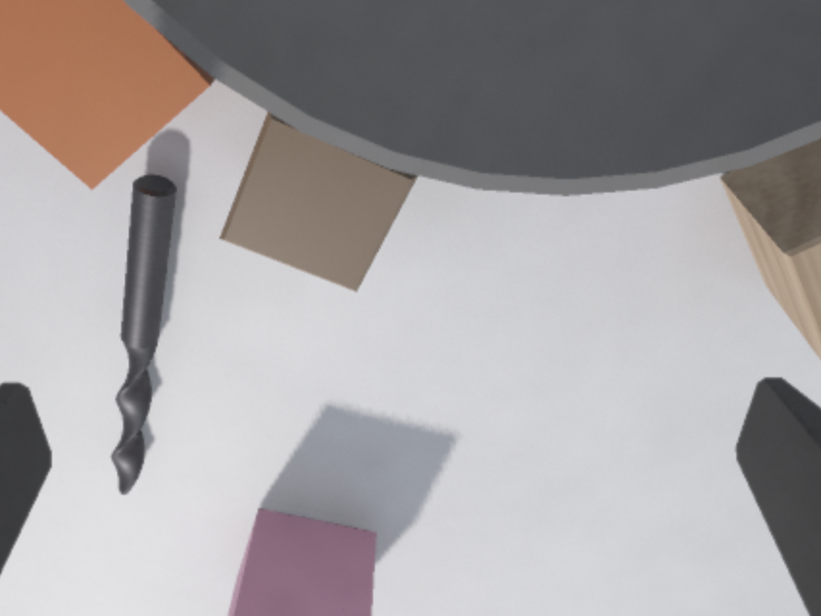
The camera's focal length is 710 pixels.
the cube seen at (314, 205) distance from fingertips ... 49mm.
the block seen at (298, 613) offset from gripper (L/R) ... Left 30mm.
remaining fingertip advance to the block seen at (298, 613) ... 44mm.
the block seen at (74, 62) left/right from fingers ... Left 53mm.
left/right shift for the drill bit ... Left 63mm.
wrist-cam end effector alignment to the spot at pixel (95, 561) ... Left 105mm, then down 136mm.
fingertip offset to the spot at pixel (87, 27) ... Left 50mm, then up 47mm, then forward 42mm.
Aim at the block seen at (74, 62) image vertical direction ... Up.
